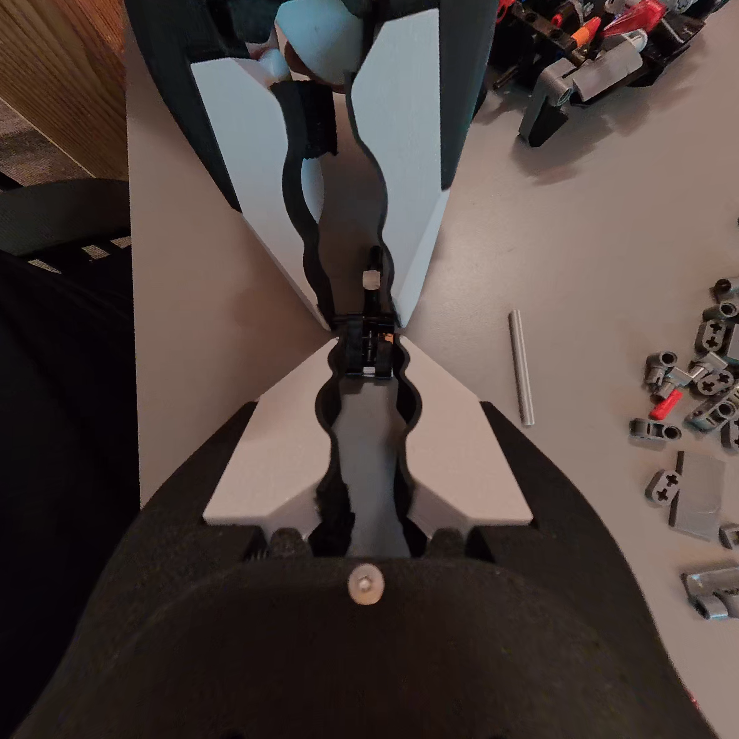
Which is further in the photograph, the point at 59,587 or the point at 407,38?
the point at 59,587

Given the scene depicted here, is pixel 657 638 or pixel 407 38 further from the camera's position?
pixel 407 38

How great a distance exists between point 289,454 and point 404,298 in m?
0.086

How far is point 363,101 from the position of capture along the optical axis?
8.9 cm

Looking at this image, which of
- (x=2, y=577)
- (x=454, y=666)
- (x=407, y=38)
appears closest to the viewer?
(x=454, y=666)

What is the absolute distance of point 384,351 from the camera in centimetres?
15.0

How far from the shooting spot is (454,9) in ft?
0.246

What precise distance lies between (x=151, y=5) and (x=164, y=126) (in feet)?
0.519

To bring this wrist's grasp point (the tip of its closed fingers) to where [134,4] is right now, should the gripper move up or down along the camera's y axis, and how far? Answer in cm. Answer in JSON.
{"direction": "up", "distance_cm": 8.2}

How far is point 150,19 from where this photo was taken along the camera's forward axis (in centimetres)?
8.4

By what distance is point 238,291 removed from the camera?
17.5 centimetres

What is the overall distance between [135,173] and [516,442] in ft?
0.869

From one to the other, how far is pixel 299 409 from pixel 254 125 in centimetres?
9.0

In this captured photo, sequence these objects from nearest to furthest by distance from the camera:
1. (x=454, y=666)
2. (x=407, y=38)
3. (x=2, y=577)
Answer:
(x=454, y=666) < (x=407, y=38) < (x=2, y=577)

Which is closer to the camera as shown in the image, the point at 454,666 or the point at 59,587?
the point at 454,666

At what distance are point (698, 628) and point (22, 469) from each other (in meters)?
0.311

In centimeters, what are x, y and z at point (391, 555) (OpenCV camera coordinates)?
(1.0, 8.5, 14.0)

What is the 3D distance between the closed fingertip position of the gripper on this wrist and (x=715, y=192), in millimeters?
190

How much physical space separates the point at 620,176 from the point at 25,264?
15.40 inches

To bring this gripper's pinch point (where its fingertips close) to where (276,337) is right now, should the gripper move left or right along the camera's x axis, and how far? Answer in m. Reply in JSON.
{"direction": "left", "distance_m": 0.051}

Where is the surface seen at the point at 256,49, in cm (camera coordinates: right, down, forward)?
(-3.5, -10.0, 9.7)

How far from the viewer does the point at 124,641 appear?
0.046m

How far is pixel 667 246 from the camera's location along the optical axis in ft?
0.506

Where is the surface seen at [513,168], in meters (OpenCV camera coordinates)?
(0.080, -0.111, 0.172)

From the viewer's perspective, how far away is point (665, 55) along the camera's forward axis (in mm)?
146

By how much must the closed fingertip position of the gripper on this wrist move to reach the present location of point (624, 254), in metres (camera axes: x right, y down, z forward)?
(0.128, -0.043, 0.003)

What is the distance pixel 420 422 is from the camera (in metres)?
0.086
